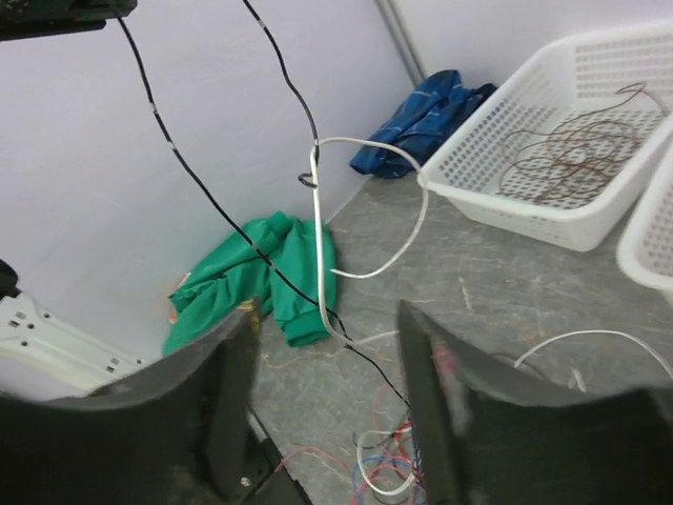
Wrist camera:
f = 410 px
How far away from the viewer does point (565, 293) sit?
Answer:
around 46.9 centimetres
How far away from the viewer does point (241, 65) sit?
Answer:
around 74.2 centimetres
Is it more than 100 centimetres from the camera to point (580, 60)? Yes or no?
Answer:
no
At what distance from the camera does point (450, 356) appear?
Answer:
around 9.3 centimetres
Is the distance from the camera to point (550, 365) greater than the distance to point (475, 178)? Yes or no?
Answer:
no
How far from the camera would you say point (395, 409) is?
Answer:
around 48.5 centimetres
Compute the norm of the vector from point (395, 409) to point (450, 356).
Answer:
around 42.7 centimetres
